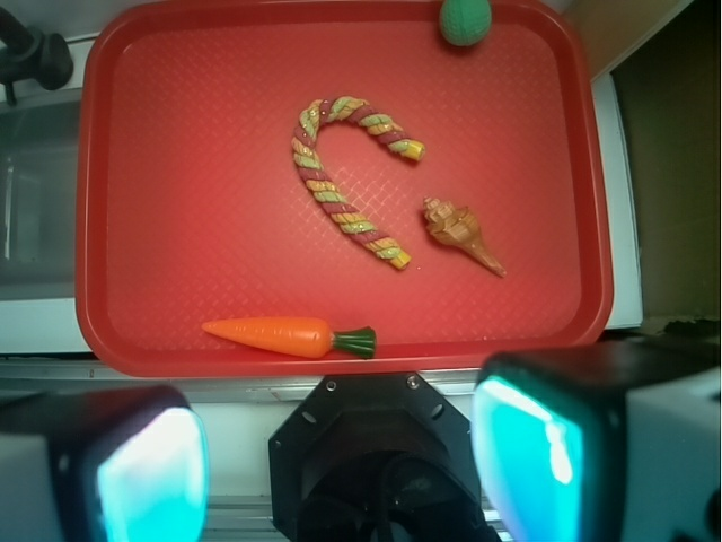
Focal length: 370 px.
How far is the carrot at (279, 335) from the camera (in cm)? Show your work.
Real size: about 12.7 cm
Edge pixels: (204, 330), (376, 343)
Size in pixels = sqrt((376 - 204)^2 + (343 - 330)^2) = 172 px
Depth = focal length * real size / size in pixels = 370 * 12.7 / 172 = 27.3 cm
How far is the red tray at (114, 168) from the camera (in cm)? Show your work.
Real size: about 41.1 cm
Edge pixels: (78, 188), (602, 188)
Size in pixels = 602 - 78 = 524 px
Depth = focal length * real size / size in pixels = 370 * 41.1 / 524 = 29.0 cm
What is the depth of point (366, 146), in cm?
29.6
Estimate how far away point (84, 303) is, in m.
0.267
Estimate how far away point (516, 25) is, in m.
0.307
